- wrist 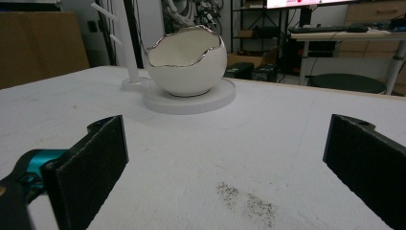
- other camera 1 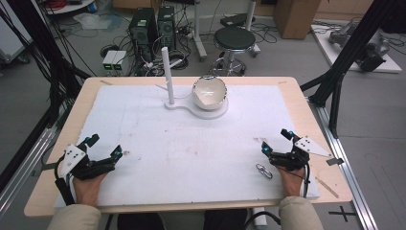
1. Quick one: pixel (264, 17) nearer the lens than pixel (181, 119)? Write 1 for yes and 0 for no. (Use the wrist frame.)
0
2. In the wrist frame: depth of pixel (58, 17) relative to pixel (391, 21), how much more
by 0.60 metres
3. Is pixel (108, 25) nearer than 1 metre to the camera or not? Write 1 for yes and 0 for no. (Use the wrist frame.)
0
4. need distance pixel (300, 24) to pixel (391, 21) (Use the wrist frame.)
The distance is about 0.56 metres.
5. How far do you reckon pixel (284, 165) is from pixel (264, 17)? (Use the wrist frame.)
3.22 metres
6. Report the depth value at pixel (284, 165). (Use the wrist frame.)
Roughly 0.20 metres.
